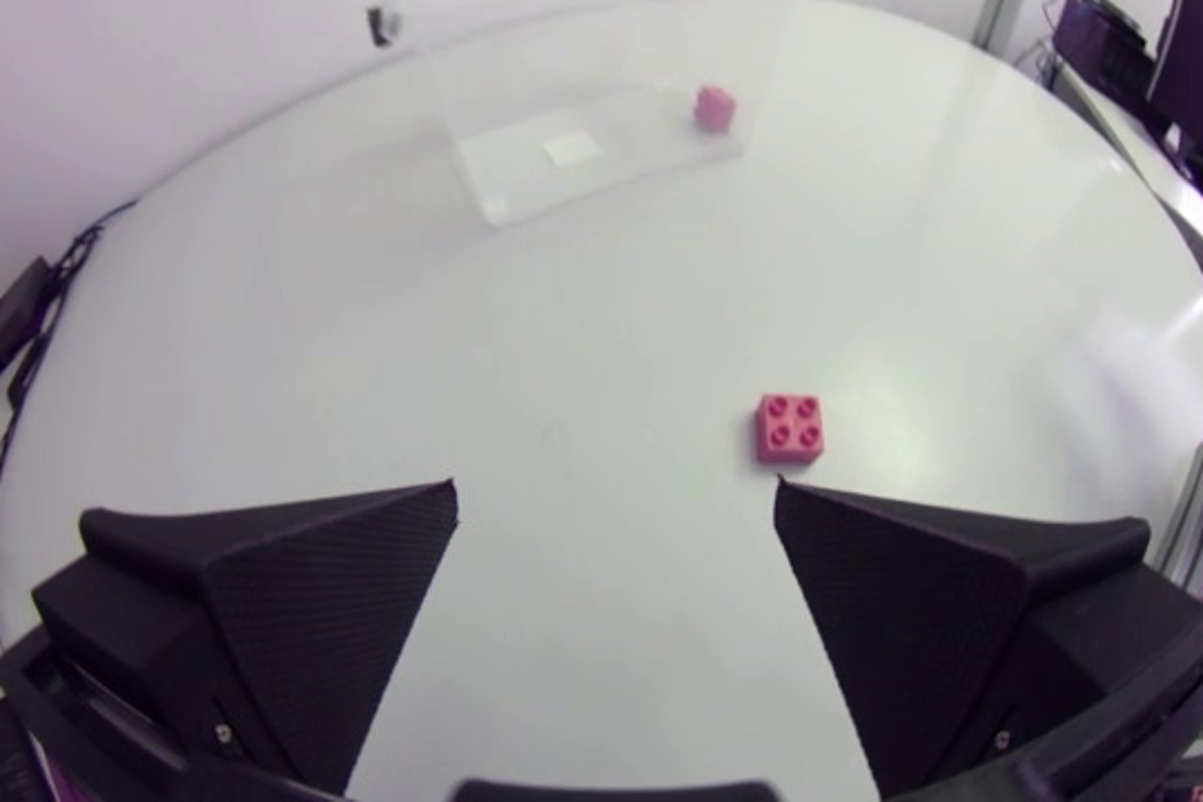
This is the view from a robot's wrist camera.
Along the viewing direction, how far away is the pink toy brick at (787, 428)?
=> The range from the camera to the pink toy brick at (787, 428) is 247 mm.
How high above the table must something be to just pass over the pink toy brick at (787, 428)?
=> The top of the pink toy brick at (787, 428) is 18 mm above the table.
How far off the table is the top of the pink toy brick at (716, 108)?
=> Measured up from the table, the highest point of the pink toy brick at (716, 108) is at 60 mm.
